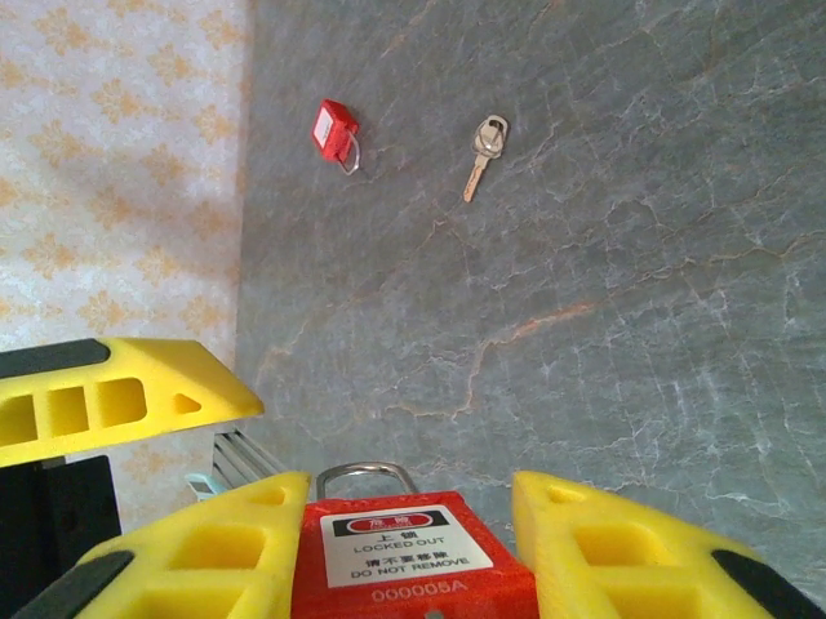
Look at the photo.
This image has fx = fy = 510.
After trading the spots of the red padlock at (337, 128) and the small metal key at (488, 141), which way would the small metal key at (488, 141) have moved in the picture, right or left?
A: right
B: left
Answer:
B: left
If the image were mirrored left-to-right, which side would the red padlock at (337, 128) be on relative to the small metal key at (488, 141), left or right?
A: left
B: right
Answer:
B: right
